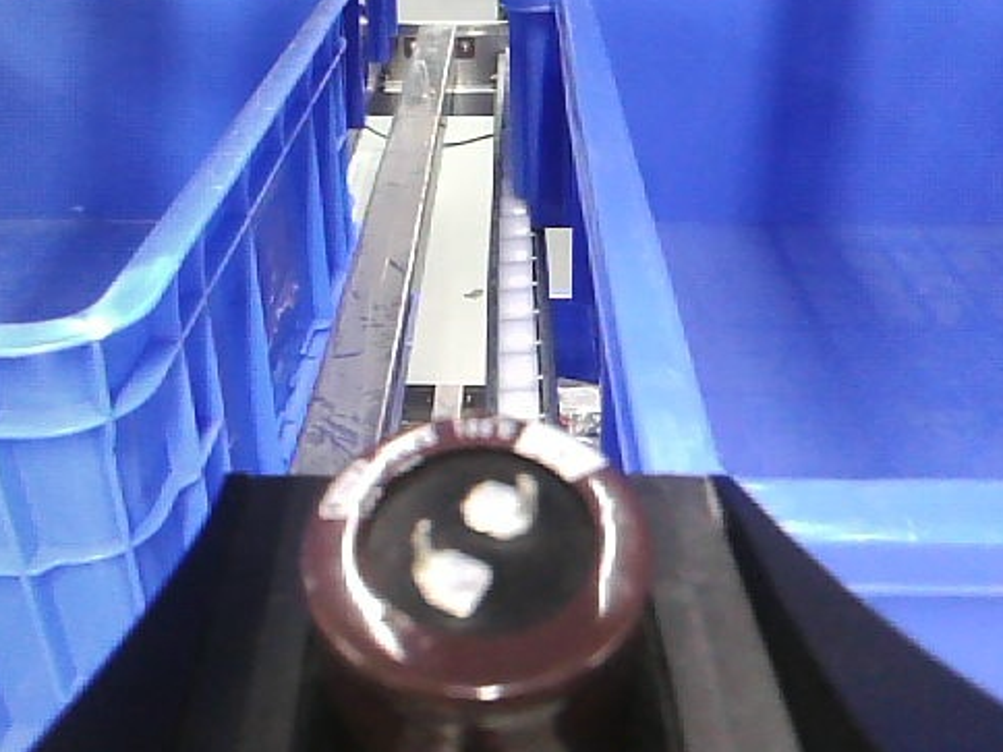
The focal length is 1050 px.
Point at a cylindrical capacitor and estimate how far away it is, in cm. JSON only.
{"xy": [479, 554], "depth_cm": 9.0}
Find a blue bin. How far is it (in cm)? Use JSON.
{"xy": [861, 206], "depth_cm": 66.0}
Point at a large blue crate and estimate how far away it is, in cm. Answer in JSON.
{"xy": [83, 233], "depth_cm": 67.3}
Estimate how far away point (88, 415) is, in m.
0.272
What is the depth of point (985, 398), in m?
0.511
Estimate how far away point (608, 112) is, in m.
0.392
